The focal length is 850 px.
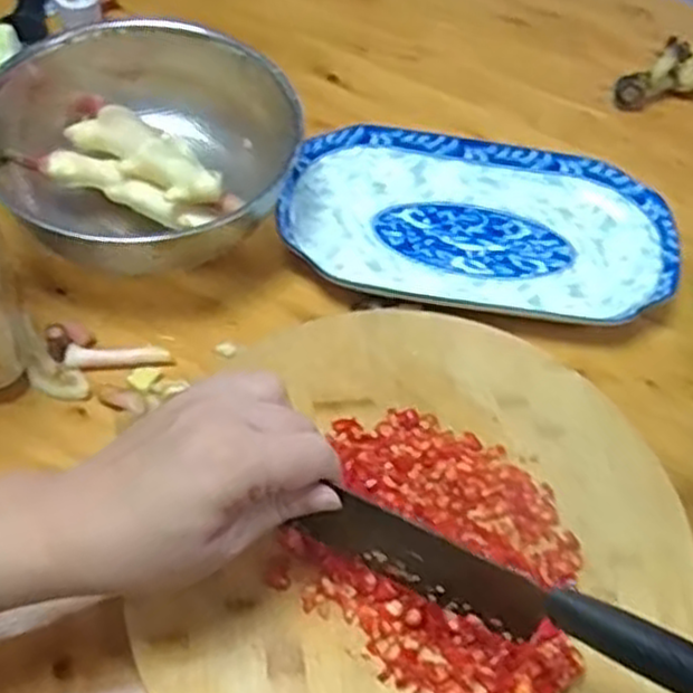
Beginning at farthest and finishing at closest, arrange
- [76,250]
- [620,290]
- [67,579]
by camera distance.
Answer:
[620,290]
[76,250]
[67,579]

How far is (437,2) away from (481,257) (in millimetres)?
308

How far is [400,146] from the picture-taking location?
0.663 meters

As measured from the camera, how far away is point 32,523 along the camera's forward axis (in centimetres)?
36.7

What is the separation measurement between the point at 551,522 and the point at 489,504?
0.037 m

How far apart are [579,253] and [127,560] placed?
1.354 feet

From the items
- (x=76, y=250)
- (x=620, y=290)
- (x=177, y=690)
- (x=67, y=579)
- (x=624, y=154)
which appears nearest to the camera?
(x=67, y=579)

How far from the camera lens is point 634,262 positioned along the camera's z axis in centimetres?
63.1

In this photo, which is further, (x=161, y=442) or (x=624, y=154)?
(x=624, y=154)

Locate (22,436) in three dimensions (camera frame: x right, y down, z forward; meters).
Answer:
(-0.200, 0.056, 0.529)

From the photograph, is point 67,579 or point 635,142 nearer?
point 67,579

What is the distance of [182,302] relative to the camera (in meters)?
0.586

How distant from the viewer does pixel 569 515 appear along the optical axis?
0.505 meters

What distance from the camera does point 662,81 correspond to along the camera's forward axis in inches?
28.74

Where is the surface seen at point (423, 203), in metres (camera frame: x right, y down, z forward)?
(0.059, -0.109, 0.650)

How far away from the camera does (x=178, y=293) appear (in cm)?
58.8

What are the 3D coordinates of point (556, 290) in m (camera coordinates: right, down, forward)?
(0.152, -0.041, 0.615)

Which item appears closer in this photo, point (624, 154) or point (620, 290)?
point (620, 290)

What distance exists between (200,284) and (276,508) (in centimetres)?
24.0

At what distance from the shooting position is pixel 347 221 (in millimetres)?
632

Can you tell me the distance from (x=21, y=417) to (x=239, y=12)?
443 millimetres

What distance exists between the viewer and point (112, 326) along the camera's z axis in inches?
22.69

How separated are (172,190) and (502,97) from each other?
33.2cm
